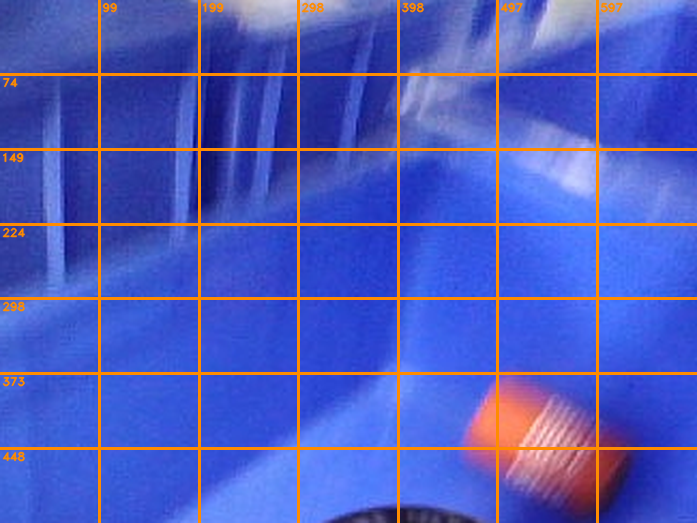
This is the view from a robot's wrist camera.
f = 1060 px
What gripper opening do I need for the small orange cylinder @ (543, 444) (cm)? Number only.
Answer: 5.3
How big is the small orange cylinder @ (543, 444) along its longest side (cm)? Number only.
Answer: 8.1
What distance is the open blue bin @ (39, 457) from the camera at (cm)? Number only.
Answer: 39.9
